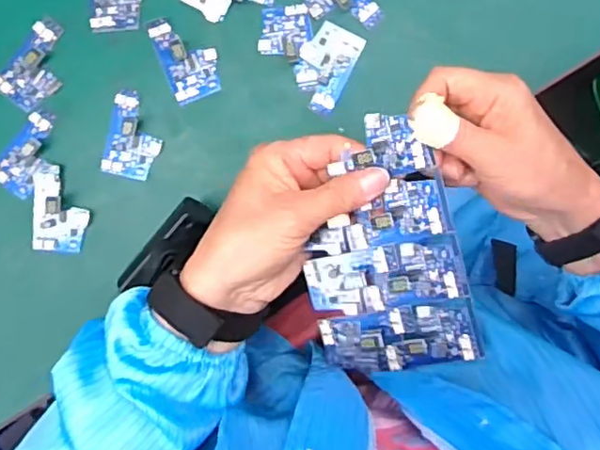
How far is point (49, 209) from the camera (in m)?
0.404
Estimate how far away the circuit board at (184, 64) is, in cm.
40.9
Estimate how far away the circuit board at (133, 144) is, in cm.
41.0
